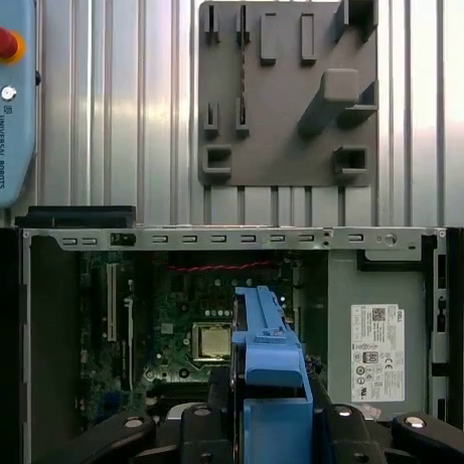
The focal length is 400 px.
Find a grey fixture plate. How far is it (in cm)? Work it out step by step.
Pixel: (286, 92)
Endpoints: (288, 2), (288, 185)
Apparent span = 185 - 2 = 183 px
Actual span: about 21.4 cm
Distance = focal length * actual span / apparent span = 400 * 21.4 / 183 = 46.8 cm
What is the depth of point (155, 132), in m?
0.469
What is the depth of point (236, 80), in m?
0.462
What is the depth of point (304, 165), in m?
0.466
